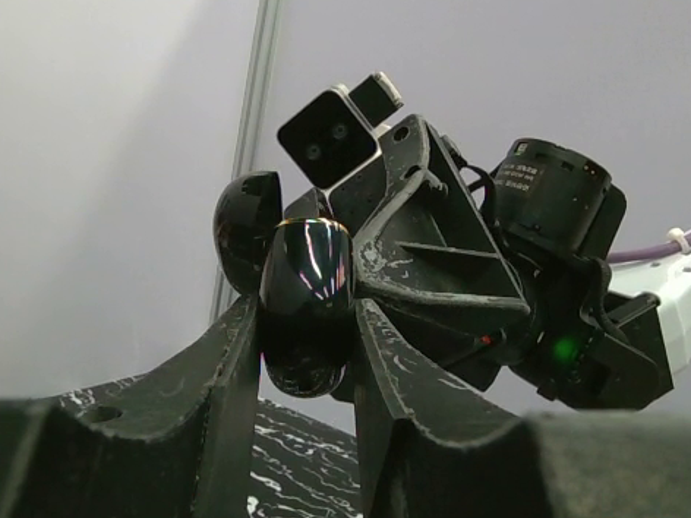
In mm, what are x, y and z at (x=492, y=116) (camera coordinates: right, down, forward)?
(212, -207, 834)

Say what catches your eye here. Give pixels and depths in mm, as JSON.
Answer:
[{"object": "charging case", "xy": [306, 283], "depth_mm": 123}]

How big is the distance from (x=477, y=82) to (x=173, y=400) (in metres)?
0.84

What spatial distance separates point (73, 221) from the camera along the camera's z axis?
2.527 feet

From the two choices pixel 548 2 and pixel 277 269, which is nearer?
pixel 277 269

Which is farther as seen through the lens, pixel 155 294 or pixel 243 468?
pixel 155 294

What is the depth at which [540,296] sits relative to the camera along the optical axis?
31.6 cm

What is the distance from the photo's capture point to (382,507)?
8.0 centimetres

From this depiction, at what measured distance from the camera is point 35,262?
0.74 metres

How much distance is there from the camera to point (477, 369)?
1.023 feet

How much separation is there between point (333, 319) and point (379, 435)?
0.04 m

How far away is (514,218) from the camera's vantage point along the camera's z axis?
30.1 cm

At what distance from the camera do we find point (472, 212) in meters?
0.23

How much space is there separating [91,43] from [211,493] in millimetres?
798

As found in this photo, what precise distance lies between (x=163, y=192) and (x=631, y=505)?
0.93 meters

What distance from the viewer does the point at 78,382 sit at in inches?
33.15

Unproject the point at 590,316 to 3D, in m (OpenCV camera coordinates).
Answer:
(0.131, 0.031, 0.314)
